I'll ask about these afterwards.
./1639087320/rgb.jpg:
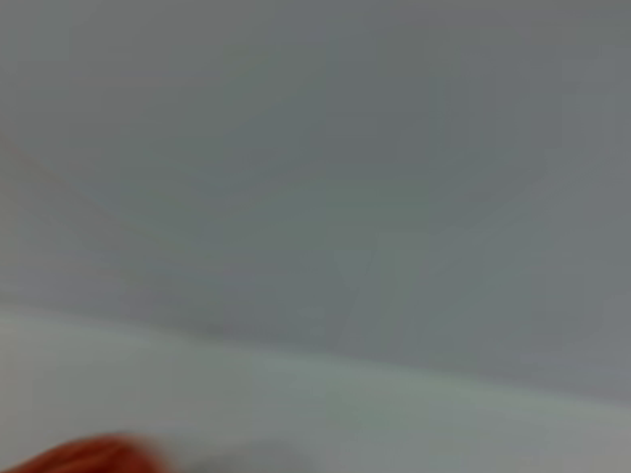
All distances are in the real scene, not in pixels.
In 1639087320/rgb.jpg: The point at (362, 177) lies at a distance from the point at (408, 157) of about 3 cm.
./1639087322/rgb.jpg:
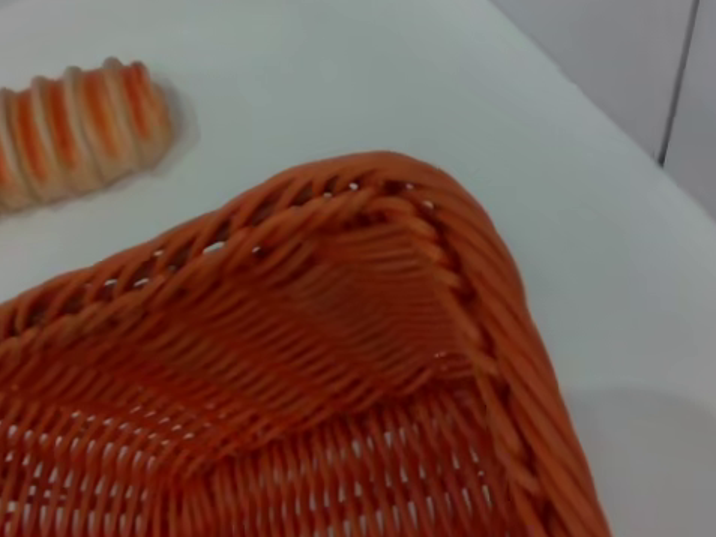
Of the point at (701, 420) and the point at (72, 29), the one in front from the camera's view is the point at (701, 420).
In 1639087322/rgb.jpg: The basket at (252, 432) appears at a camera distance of 35 cm.
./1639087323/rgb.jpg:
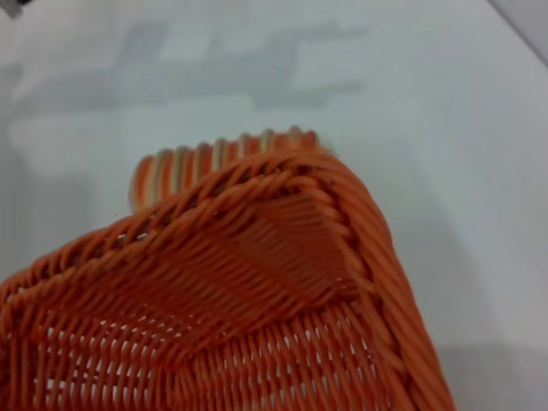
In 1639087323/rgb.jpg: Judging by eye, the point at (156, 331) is 33 cm from the camera.
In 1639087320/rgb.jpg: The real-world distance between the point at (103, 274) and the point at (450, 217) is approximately 24 cm.
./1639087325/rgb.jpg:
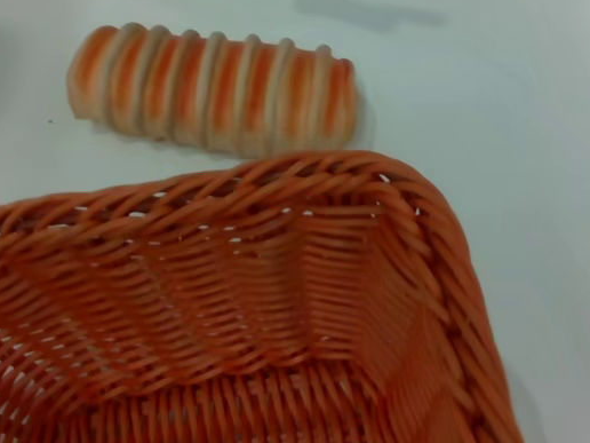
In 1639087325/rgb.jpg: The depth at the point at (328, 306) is 25 cm.
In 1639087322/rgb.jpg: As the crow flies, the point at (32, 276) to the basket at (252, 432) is 15 cm.
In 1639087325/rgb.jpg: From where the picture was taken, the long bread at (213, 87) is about 31 cm away.
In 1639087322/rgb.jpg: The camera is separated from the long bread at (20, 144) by 41 cm.
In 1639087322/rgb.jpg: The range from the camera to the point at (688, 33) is 36 cm.
